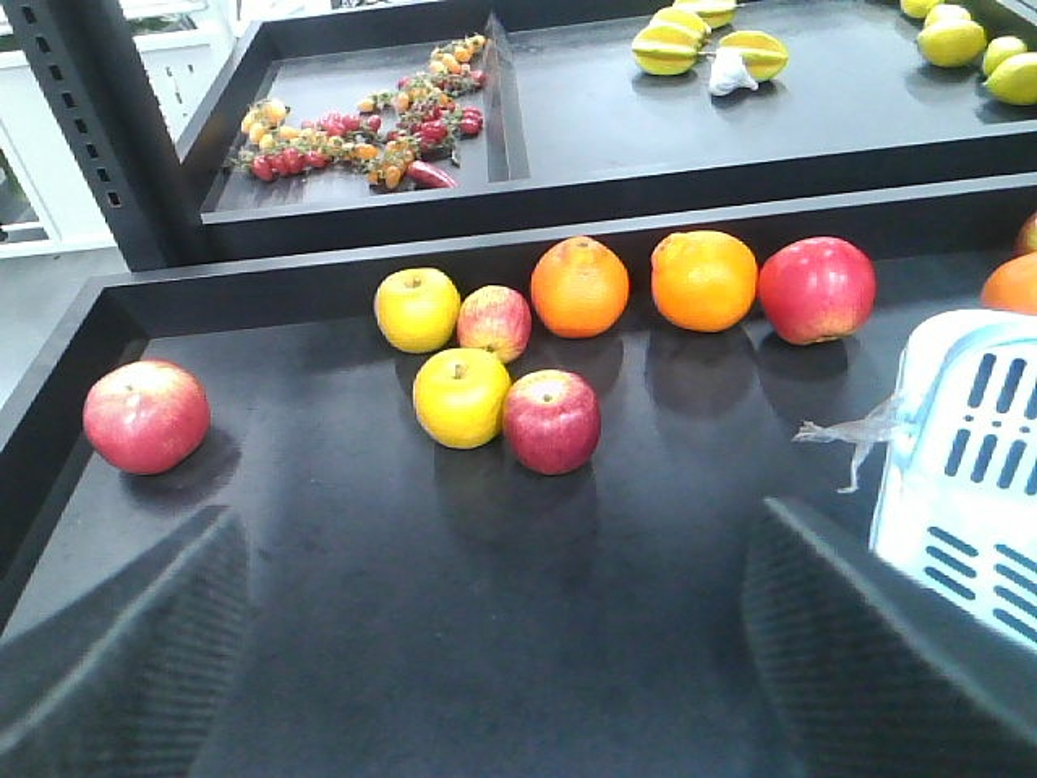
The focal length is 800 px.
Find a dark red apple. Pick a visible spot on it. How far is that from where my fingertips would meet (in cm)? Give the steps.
Where the fingertips would meet: at (501, 553), depth ~ 12.0 cm
Dark red apple: at (146, 412), depth ~ 62.7 cm
Ahead = object depth - fingertip depth = 62.7 - 12.0 = 50.7 cm
Right of the fingertips ~ -27.5 cm
Down from the fingertips ~ 1.6 cm
Total distance = sqrt(ahead**2 + right**2 + down**2) = sqrt(50.7**2 + (-27.5)**2 + 1.6**2) = 57.7 cm
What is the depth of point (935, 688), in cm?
7.4
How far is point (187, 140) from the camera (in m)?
1.03
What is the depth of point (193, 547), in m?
0.10
